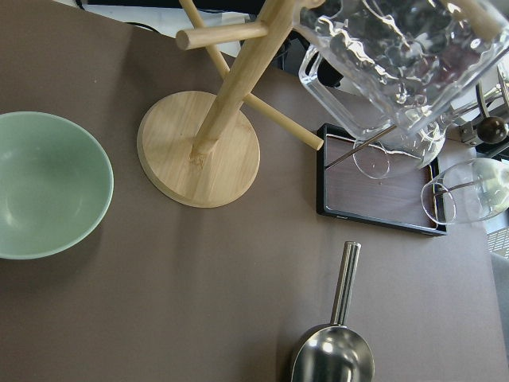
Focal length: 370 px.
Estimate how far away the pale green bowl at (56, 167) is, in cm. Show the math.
True size ≈ 12.7 cm
Opposite edges: (56, 116), (56, 252)
Size in pixels = 252 − 116 = 136 px
Distance = focal length × true size / size in pixels = 370 × 12.7 / 136 = 34.6 cm
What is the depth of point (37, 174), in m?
0.359
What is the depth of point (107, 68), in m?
0.438
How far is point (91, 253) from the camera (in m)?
0.369
